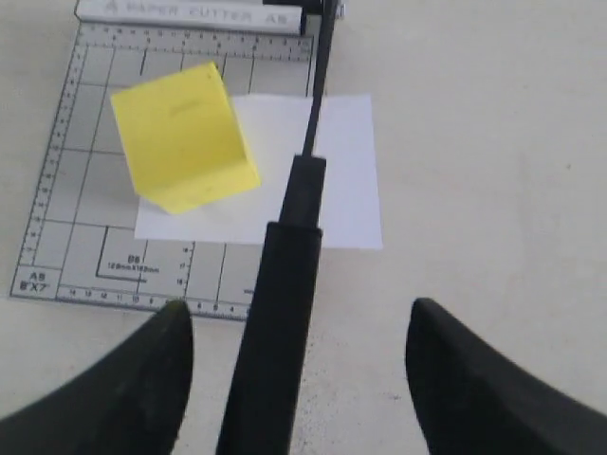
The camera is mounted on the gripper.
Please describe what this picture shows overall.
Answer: A paper cutter with a grid-marked base lies on a pale surface, with its black handle reaching toward the camera. A white sheet and a yellow block are on the cutter. Two dark, blurry gripper fingers show at the bottom of the view.
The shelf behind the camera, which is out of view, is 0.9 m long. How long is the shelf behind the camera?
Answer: 0.9 m
210 mm: is point (413,119) farther than that from the camera?
Answer: yep
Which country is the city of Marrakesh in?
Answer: Morocco
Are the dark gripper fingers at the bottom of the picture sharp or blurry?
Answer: They are blurry and out of focus.
What distance separates the raised cutter blade at (285,266) from the camera (millimeters)?
Answer: around 140 mm
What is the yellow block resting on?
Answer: It is resting partly on the white sheet and partly on the cutter's gridded base.
Give the depth of point (74,144) relative to the camera. (in millimeters)
Answer: around 319 mm
